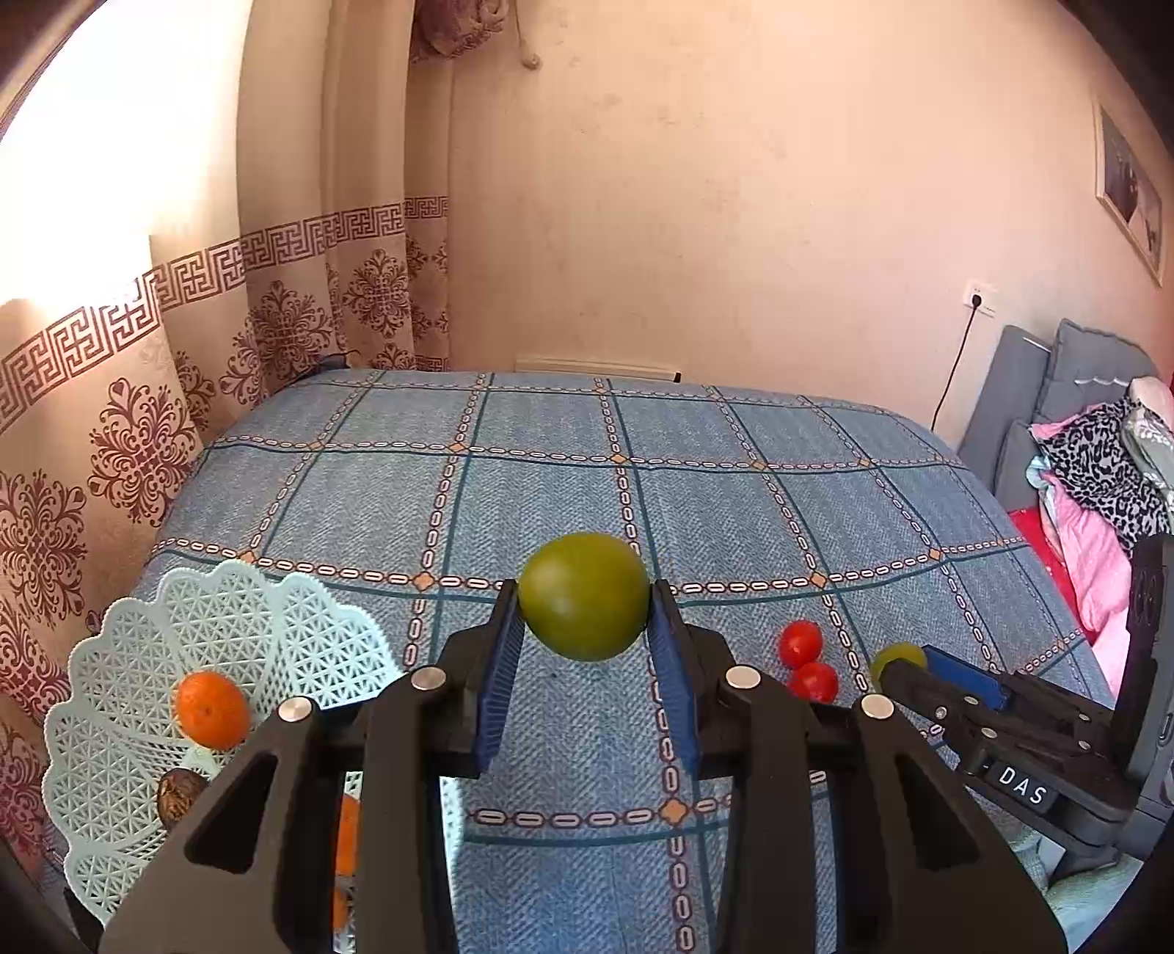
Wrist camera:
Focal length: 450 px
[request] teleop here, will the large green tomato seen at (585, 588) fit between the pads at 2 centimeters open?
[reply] no
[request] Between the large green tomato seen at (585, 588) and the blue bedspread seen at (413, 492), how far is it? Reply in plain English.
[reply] Best guess: 22.8 centimeters.
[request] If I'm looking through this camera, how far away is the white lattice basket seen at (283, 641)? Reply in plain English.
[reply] I'd estimate 17.2 centimeters.
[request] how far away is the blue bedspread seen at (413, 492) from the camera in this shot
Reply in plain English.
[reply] Roughly 29.8 centimeters from the viewpoint.
